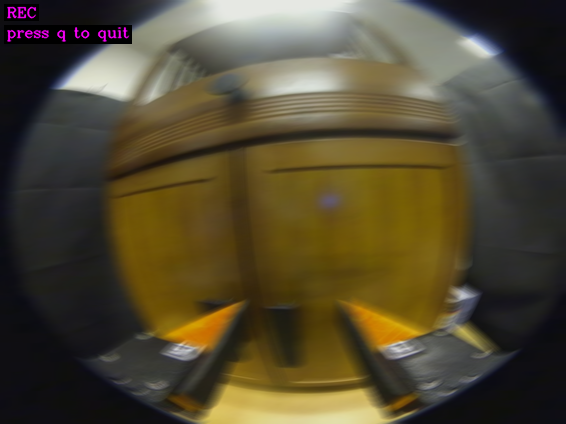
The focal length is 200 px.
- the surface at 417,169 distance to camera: 16 centimetres
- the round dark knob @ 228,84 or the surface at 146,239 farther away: the surface at 146,239
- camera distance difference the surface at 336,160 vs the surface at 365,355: 11 centimetres
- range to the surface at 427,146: 16 centimetres
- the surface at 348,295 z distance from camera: 19 centimetres
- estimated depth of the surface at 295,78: 18 centimetres
